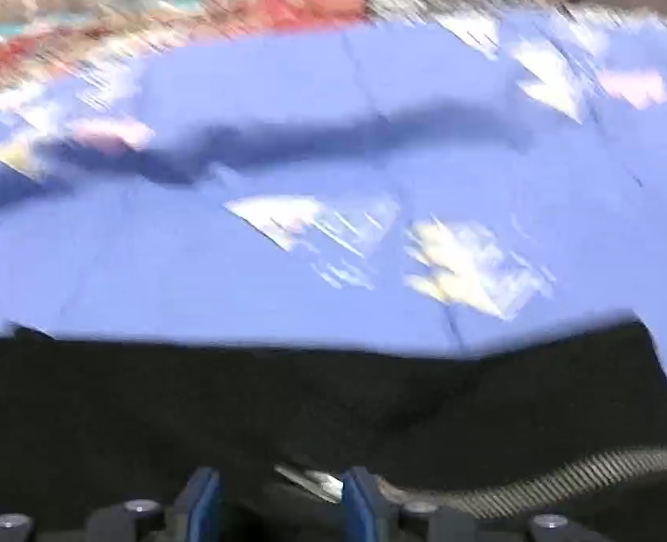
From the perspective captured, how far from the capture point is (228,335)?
34.3 centimetres

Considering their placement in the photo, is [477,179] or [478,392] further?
[477,179]

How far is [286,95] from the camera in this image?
23.86 inches

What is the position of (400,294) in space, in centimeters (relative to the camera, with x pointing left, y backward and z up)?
(-4.2, -37.2, -1.4)

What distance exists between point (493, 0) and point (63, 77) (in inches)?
27.22

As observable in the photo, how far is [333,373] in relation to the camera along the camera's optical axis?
0.853 ft

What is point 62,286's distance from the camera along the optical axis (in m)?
0.425

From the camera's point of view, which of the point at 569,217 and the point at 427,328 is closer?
the point at 427,328

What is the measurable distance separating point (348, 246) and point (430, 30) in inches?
15.43

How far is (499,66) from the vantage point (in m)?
0.641

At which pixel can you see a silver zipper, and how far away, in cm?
(552, 476), 18.9 cm

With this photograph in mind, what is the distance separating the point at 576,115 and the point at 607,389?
467mm

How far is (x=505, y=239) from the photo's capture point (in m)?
0.428

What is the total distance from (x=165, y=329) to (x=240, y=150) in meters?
0.274

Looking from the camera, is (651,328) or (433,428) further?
(651,328)

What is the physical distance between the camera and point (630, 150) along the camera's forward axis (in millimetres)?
565

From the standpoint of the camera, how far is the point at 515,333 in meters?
0.322

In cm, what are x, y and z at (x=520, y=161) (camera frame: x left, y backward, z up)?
(-18.6, -56.6, 11.1)
